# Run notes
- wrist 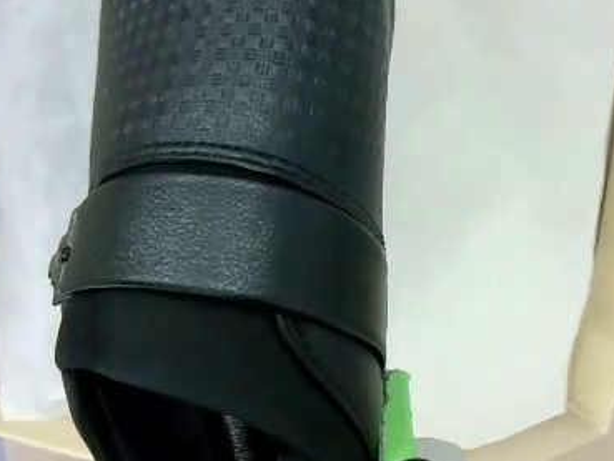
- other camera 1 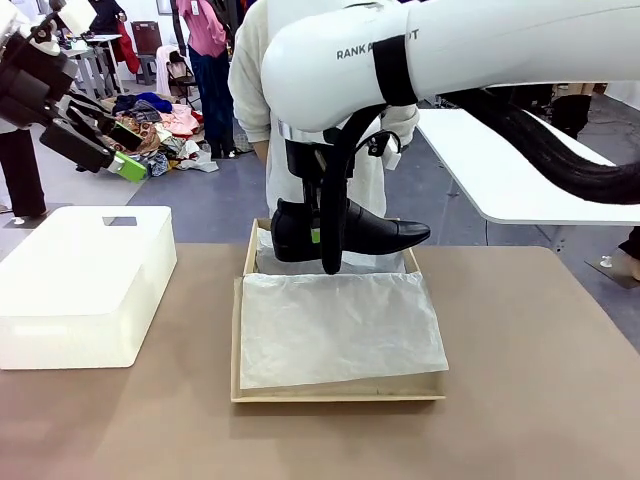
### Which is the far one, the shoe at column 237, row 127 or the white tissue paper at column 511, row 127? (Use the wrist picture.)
The white tissue paper

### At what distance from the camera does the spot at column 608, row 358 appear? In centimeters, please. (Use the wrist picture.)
34.1 cm

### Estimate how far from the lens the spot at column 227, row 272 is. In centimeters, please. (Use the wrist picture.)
9.3 cm

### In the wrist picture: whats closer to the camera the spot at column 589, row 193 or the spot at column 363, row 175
The spot at column 363, row 175

